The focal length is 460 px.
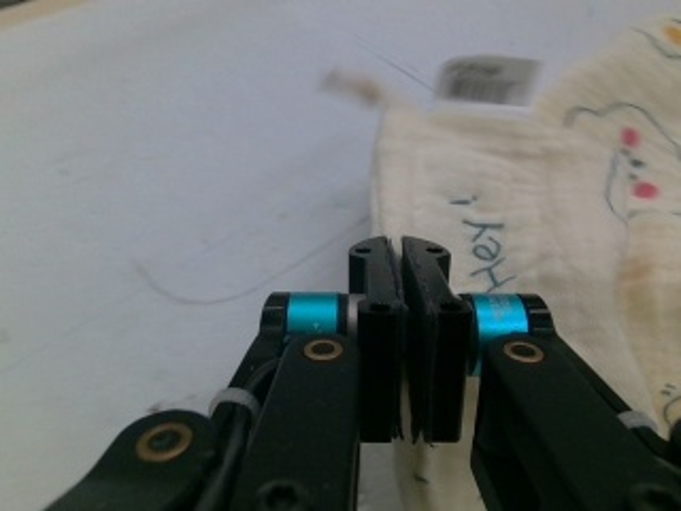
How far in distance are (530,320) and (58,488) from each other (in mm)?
118

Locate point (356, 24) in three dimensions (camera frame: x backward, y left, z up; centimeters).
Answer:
(-24.3, -0.9, 12.2)

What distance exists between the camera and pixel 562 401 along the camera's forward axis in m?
0.060

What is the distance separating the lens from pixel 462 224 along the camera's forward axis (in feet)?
0.503

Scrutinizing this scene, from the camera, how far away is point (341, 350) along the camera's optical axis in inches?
2.81

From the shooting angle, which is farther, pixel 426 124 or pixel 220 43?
pixel 220 43

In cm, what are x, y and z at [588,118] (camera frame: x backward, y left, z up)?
(-18.8, -10.3, 5.7)

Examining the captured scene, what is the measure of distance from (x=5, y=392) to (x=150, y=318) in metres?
0.042

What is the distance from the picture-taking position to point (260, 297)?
146mm

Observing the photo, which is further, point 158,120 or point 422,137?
point 158,120

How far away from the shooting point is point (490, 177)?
6.57 inches

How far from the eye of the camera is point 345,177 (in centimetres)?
17.6

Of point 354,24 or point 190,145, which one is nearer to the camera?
point 190,145

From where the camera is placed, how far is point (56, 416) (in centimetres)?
12.5

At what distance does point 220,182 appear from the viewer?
17.7 cm

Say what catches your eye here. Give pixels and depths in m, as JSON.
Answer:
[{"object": "small grey label", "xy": [488, 75], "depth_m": 0.212}]

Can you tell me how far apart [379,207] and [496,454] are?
0.103 meters

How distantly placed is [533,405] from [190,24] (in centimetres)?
25.9
